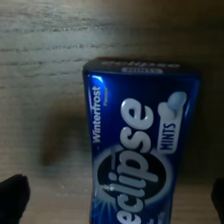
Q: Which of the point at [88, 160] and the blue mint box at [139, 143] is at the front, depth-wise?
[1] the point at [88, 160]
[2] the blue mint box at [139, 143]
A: [2] the blue mint box at [139, 143]
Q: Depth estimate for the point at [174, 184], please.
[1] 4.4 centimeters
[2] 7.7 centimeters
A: [2] 7.7 centimeters
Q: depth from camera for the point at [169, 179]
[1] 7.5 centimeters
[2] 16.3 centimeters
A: [1] 7.5 centimeters
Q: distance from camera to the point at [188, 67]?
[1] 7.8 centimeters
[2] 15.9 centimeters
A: [1] 7.8 centimeters
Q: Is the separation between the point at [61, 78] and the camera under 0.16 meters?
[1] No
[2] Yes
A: [2] Yes
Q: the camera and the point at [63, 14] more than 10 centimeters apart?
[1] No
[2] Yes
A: [1] No
